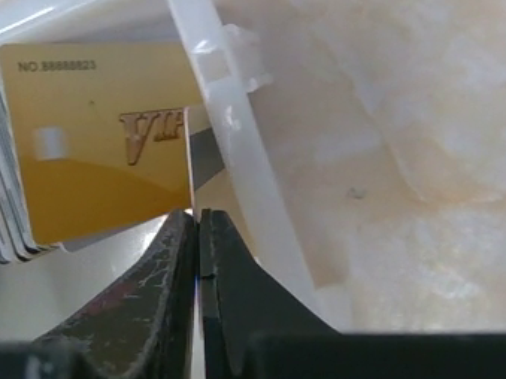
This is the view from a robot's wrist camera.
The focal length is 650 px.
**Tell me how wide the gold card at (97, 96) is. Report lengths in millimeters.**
43 millimeters.

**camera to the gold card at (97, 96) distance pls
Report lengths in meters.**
0.158 meters.

